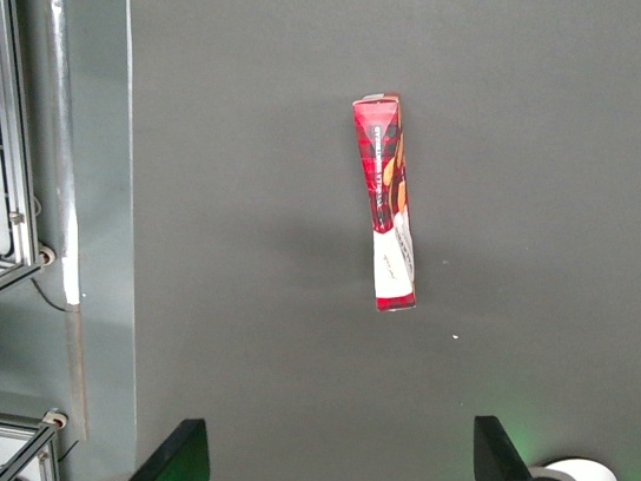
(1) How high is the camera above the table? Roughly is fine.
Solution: The lens's height over the table is 0.54 m.
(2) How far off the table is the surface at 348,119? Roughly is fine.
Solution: Measured up from the table, the surface at 348,119 is at 0.00 m.
